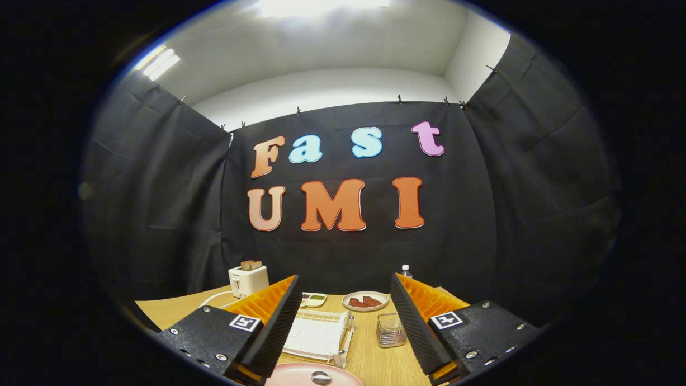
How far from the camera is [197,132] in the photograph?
96.2cm

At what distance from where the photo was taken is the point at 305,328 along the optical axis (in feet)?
1.27

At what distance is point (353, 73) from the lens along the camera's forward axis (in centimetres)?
159.0

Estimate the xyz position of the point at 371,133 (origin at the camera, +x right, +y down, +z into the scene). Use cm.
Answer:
(17.0, -41.3, 104.3)

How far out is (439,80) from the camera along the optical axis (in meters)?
1.46

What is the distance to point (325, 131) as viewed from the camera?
111.2cm

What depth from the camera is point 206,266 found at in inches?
31.69

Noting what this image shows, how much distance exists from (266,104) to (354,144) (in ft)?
3.70

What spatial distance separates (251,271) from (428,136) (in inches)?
48.45

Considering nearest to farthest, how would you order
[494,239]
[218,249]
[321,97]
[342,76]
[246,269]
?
[246,269], [494,239], [218,249], [321,97], [342,76]

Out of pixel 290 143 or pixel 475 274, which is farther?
pixel 290 143

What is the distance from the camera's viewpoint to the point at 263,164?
111.7 centimetres

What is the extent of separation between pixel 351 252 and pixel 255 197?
0.69 meters

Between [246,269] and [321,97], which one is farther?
[321,97]

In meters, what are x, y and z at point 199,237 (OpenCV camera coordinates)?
(-0.900, 0.303, 0.854)

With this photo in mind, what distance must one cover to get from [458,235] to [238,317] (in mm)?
971

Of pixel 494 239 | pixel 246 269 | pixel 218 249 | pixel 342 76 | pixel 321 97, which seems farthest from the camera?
pixel 342 76

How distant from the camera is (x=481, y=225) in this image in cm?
75.6

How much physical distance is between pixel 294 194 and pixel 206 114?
2017 millimetres

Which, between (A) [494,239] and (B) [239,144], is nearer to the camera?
(A) [494,239]

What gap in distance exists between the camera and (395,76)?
1.52 m

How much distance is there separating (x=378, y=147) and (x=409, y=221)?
50.0 centimetres

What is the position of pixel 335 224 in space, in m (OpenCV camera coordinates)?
(-0.039, 0.178, 0.905)
